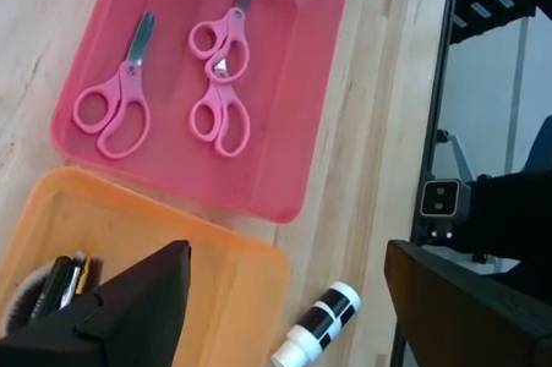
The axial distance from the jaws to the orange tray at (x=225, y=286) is 199 mm.
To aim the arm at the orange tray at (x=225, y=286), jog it 36 mm to the left and 145 mm down.
